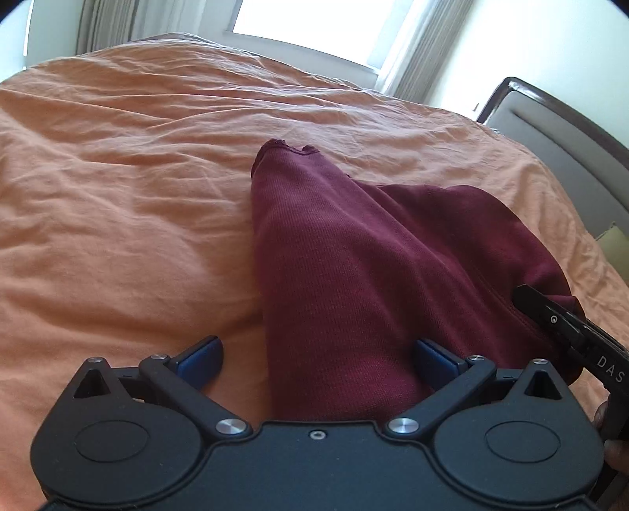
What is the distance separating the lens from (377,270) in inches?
5.22

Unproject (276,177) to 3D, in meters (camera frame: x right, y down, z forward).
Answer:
(-0.026, -0.059, 0.178)

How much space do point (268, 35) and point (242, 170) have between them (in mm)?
2795

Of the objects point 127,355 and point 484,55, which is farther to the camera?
point 484,55

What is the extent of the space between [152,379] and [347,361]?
0.231 feet

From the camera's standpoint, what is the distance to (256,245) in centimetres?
16.0

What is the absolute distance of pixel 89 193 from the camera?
0.158 metres

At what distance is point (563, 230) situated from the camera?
0.458 metres

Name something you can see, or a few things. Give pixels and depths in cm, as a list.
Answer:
- maroon garment [354, 275]: 12.6 cm

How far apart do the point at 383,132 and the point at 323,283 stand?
0.407 metres

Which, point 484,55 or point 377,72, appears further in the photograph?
point 377,72

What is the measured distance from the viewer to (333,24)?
209.4cm

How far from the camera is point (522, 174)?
539 mm

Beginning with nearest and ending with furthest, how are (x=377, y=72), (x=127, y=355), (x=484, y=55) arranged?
1. (x=127, y=355)
2. (x=484, y=55)
3. (x=377, y=72)

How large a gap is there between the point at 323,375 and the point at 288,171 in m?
0.127

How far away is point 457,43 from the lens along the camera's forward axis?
182.7 cm

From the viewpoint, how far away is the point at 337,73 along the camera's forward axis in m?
2.221

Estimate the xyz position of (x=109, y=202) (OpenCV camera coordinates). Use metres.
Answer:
(-0.143, -0.048, 0.161)
